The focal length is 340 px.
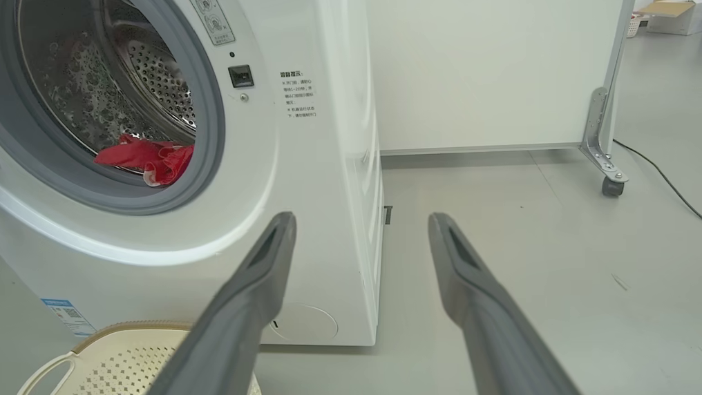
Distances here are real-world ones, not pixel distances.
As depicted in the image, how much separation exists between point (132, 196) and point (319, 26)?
0.336 m

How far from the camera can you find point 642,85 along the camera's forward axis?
4.989ft

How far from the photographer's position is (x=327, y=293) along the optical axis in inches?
19.31

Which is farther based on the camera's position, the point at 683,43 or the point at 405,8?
the point at 683,43

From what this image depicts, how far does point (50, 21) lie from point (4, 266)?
78.3 cm

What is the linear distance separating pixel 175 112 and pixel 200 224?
0.447m

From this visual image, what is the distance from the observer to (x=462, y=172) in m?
1.061

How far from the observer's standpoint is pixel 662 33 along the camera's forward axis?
7.567 feet

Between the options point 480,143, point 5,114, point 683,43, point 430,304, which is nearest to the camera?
point 5,114

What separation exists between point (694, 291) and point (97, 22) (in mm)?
1262

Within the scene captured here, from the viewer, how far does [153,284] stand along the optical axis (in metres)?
0.507

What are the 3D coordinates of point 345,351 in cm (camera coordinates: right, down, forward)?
(-1.0, 27.0, 58.1)

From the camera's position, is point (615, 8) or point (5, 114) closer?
point (5, 114)

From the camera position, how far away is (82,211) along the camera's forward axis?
0.468 m

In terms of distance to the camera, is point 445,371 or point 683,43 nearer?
point 445,371

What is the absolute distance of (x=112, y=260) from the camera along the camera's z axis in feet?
1.589

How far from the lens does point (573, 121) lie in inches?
36.53

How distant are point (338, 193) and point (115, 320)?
483 millimetres

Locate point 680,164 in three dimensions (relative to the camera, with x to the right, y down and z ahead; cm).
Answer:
(95.4, -9.8, 96.4)

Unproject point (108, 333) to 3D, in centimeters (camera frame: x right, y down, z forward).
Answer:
(-36.2, 20.3, 48.6)

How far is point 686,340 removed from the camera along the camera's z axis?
52.6 centimetres

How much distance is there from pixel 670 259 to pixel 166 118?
3.725ft

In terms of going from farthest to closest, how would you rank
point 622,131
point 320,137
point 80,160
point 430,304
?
1. point 622,131
2. point 430,304
3. point 80,160
4. point 320,137
